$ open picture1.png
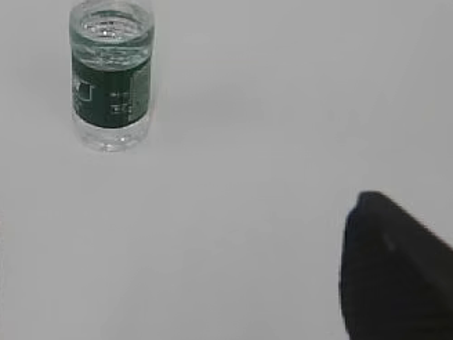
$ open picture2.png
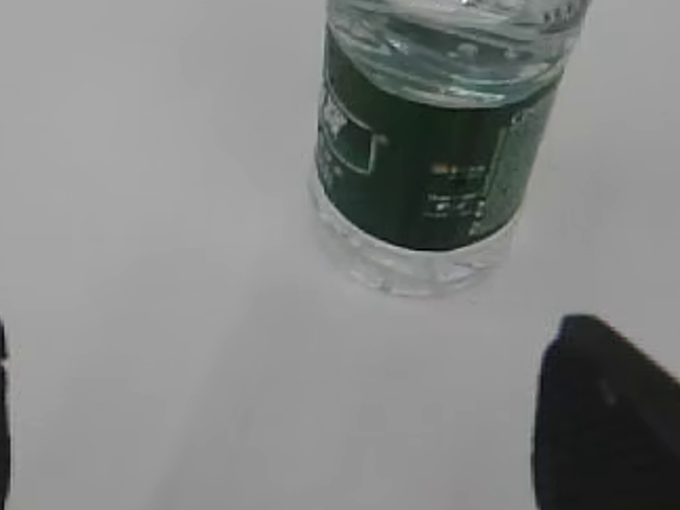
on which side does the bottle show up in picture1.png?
left
